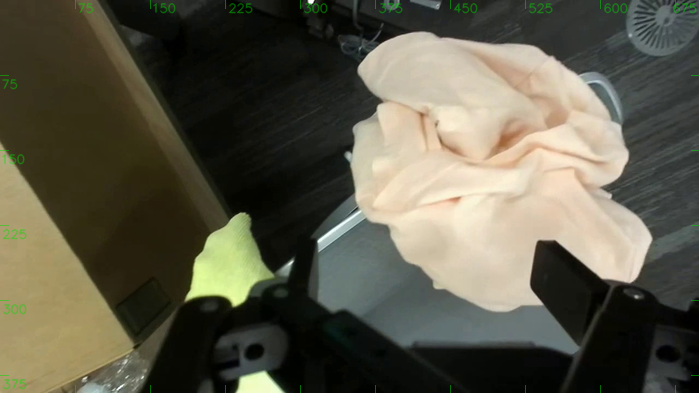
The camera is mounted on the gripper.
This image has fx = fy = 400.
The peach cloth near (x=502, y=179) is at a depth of 20.9 cm.
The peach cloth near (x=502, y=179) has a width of 16.4 cm.
